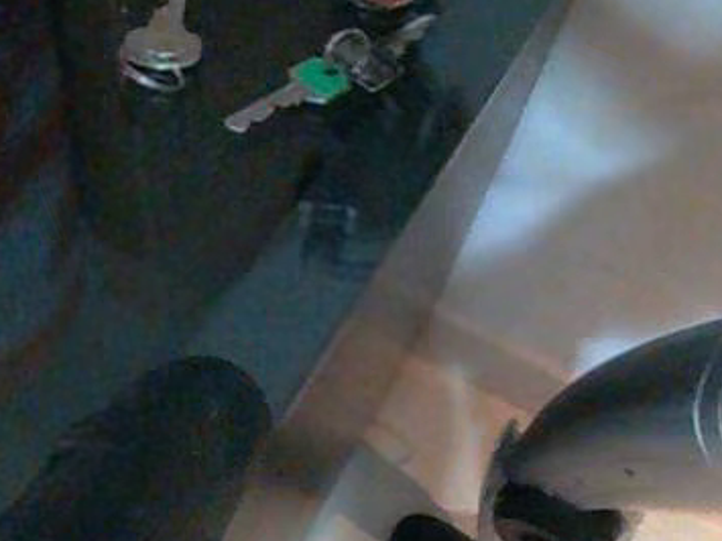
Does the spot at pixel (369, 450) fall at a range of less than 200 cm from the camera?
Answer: yes
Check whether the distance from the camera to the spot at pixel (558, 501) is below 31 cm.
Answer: no
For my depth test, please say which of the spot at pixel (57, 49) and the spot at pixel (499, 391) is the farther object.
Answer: The spot at pixel (499, 391) is further.
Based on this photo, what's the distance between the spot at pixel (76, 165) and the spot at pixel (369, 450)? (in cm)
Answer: Roughly 58 cm in a straight line.
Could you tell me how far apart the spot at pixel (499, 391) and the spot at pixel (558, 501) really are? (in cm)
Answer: approx 38 cm
